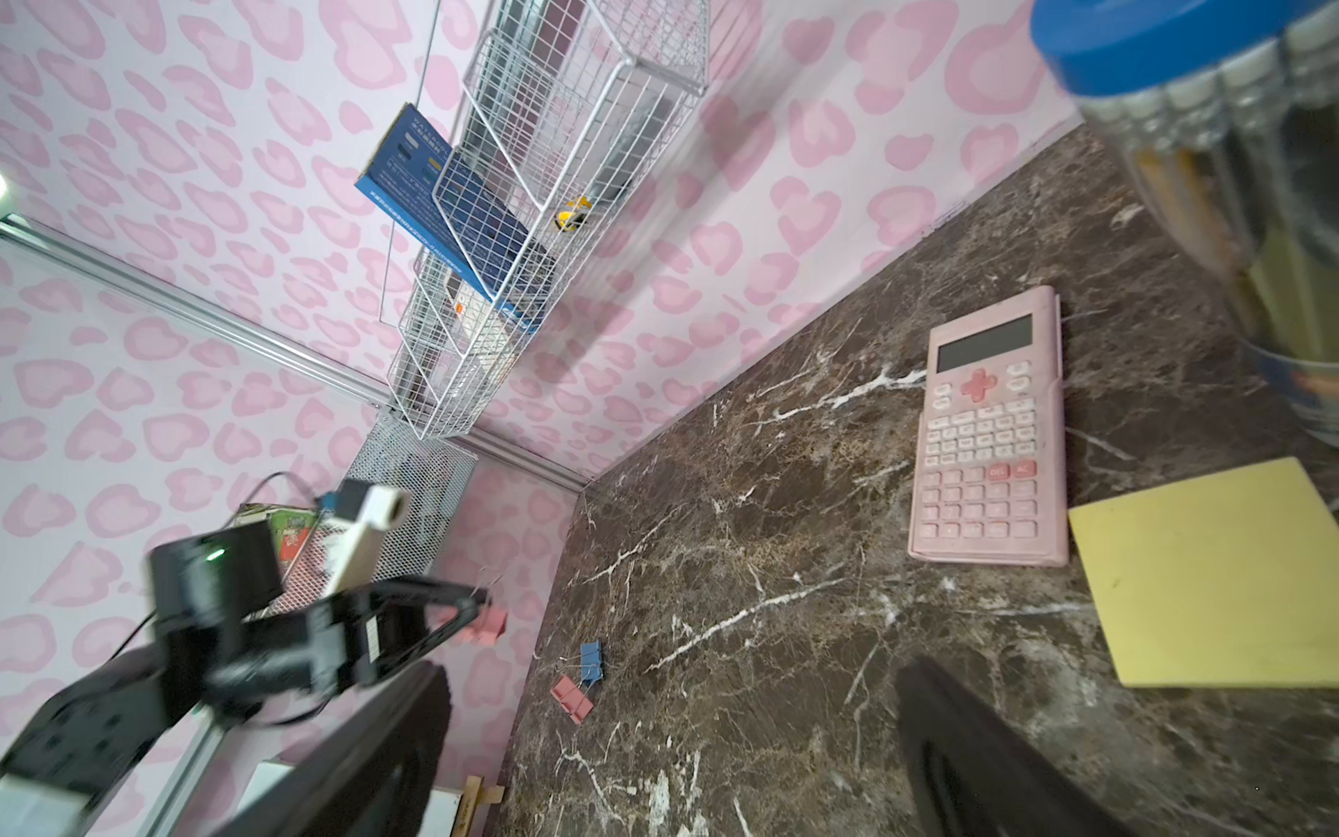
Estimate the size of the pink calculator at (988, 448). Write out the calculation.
Actual size ≈ 16.1 cm
Edge pixels: (988, 307), (988, 562)
Size in the image = 562 - 307 = 255 px
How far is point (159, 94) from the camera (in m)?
0.510
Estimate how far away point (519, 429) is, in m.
0.927
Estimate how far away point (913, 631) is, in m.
0.289
